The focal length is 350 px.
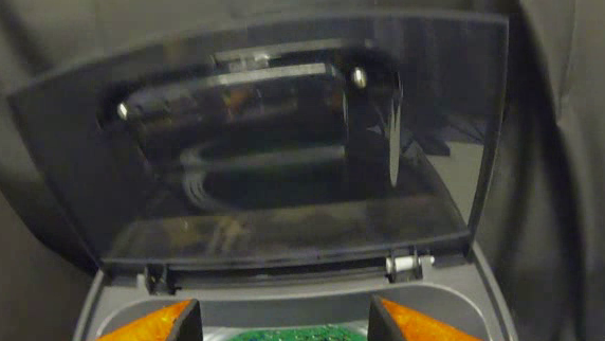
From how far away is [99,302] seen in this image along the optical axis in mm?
272

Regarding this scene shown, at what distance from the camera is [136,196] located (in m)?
0.24

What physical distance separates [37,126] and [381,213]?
0.28 meters

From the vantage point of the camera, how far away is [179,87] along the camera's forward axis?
19.4cm

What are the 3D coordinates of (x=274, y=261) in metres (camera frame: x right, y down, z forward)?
(-0.023, 0.088, 0.283)

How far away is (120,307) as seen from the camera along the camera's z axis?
0.884 feet

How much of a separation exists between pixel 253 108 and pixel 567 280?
0.85m

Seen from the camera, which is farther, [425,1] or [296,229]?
[425,1]

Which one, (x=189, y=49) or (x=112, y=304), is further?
(x=112, y=304)

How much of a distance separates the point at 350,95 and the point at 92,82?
0.546 ft

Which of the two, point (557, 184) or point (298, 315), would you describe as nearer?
point (298, 315)

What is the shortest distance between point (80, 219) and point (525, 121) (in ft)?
3.03

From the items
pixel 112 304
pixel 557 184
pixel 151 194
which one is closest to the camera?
pixel 151 194

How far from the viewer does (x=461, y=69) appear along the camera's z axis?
19.2cm

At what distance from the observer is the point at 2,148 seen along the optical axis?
2.153ft

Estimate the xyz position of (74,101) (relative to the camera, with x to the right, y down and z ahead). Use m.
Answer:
(-0.155, -0.055, 0.196)

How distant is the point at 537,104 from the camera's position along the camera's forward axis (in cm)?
65.0

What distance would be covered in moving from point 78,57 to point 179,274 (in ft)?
2.15

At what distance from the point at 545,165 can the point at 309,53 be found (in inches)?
30.14

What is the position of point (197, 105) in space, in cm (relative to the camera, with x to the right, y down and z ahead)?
(-6.4, -4.6, 20.1)

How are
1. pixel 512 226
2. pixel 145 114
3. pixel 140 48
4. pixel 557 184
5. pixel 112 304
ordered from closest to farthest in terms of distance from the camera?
1. pixel 140 48
2. pixel 145 114
3. pixel 112 304
4. pixel 557 184
5. pixel 512 226

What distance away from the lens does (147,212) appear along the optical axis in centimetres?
25.6

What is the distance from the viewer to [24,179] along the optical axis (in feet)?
2.34
